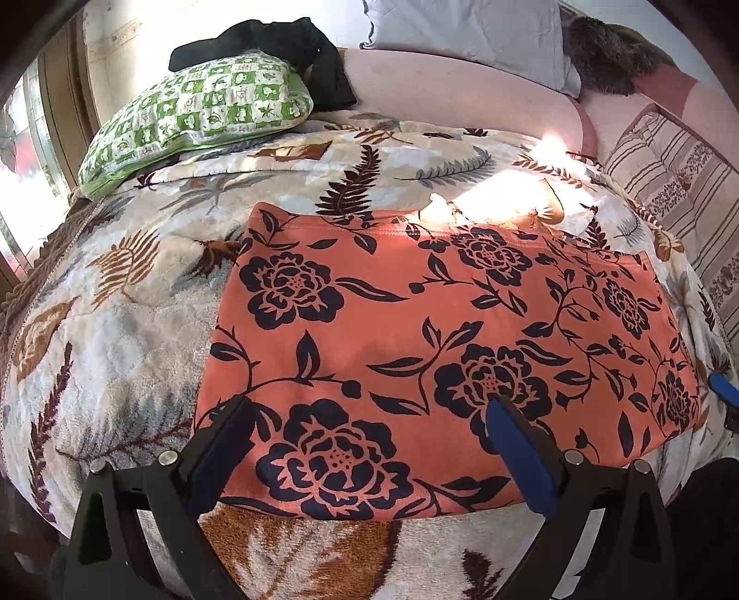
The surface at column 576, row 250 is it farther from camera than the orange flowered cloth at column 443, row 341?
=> Yes.
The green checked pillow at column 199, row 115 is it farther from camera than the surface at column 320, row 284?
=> Yes.
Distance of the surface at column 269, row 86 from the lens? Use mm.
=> 341 millimetres.
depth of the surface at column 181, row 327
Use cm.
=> 19.2 centimetres.
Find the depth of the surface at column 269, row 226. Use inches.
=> 9.1 inches.
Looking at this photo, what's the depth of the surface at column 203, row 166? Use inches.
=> 13.8 inches.
